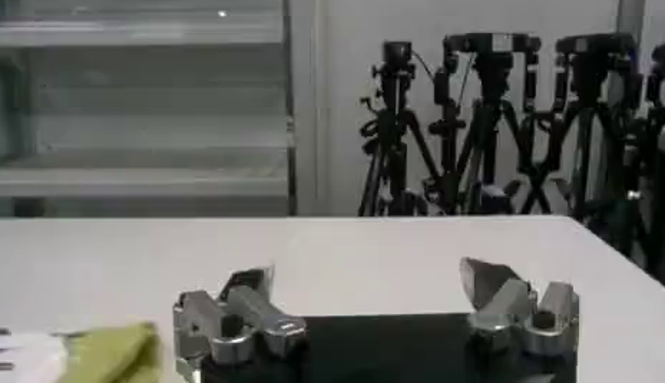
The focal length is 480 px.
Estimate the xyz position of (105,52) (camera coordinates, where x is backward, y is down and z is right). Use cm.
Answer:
(-150.1, -43.4, -70.6)

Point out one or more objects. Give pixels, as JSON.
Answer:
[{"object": "shirt", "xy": [105, 367]}]

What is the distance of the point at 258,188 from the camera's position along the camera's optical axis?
45.79 inches

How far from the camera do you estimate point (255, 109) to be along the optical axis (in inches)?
59.70

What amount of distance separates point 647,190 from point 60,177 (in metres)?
1.572

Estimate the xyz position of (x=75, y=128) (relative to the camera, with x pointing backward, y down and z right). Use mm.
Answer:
(-1563, -204, -825)

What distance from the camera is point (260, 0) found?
1.473 meters

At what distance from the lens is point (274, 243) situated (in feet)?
2.056

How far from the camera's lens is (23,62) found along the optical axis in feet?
4.968

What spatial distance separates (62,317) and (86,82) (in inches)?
50.04

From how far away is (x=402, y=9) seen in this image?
1.608 m

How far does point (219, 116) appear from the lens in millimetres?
1528

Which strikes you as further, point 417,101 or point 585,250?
point 417,101

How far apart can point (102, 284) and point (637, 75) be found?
3.923 feet

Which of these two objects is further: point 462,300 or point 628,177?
point 628,177

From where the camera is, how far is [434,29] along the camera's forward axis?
1.621m

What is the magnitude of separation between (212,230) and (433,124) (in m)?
0.727
